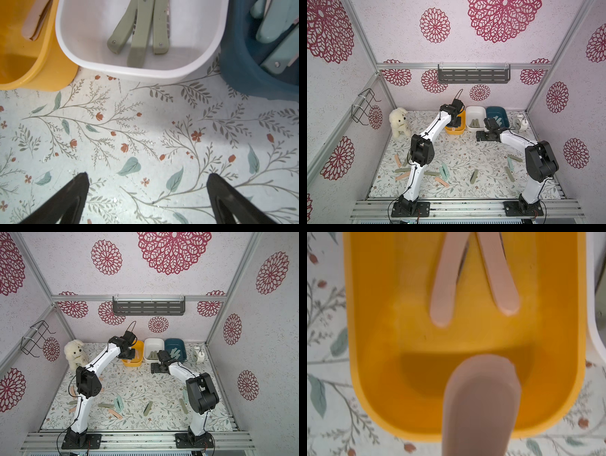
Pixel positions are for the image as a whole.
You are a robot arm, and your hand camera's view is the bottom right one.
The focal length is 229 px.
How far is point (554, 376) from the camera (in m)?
0.186
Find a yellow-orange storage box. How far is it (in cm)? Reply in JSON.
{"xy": [362, 377], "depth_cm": 15.9}
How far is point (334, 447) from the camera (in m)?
0.224
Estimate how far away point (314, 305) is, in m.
0.217
